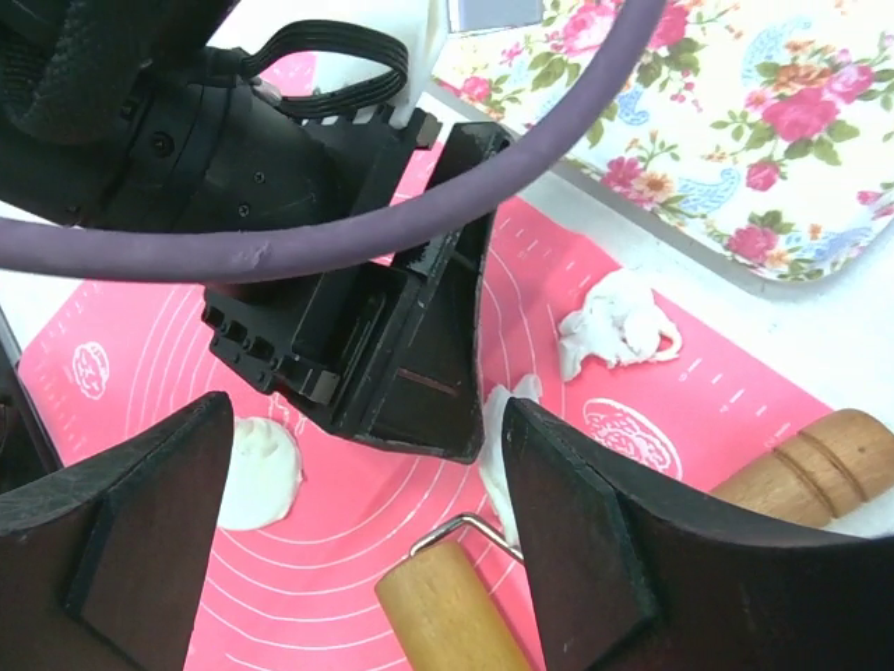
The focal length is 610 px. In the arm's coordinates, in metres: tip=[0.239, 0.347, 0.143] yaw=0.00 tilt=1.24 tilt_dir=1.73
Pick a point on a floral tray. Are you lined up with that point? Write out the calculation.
Floral tray: pixel (788, 119)
Going straight down, the gripper lands at: (468, 452)
Gap right in the picture ≈ 0.133 m
Gap up in the picture ≈ 0.138 m
Picture right, in the arm's axes = (cos(yaw), sin(yaw)) = (cos(0.00), sin(0.00)) = (1.000, 0.000)
Picture up, in the arm's axes = (-sin(yaw), cos(yaw)) = (0.000, 1.000)
Move = gap right × picture right + gap up × picture up = 0.133 × (1.000, 0.000) + 0.138 × (0.000, 1.000) = (0.133, 0.138) m
Target = tip + move = (0.239, 0.347) + (0.133, 0.138) = (0.372, 0.485) m
Distance to move = √(0.133² + 0.138²) = 0.192 m
Lined up (within 0.02 m)? 0.192 ≥ 0.02, so no
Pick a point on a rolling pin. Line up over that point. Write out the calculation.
Rolling pin: pixel (841, 460)
Going straight down, the gripper lands at: (468, 452)
Gap right in the picture ≈ 0.117 m
Gap up in the picture ≈ -0.007 m
Picture right, in the arm's axes = (cos(yaw), sin(yaw)) = (cos(0.00), sin(0.00)) = (1.000, 0.000)
Picture up, in the arm's axes = (-sin(yaw), cos(yaw)) = (0.000, 1.000)
Move = gap right × picture right + gap up × picture up = 0.117 × (1.000, 0.000) + (-0.007) × (0.000, 1.000) = (0.117, -0.007) m
Target = tip + move = (0.239, 0.347) + (0.117, -0.007) = (0.356, 0.340) m
Distance to move = √(0.117² + (-0.007)²) = 0.117 m
Lined up to begin with (within 0.02 m)? 0.117 ≥ 0.02, so no
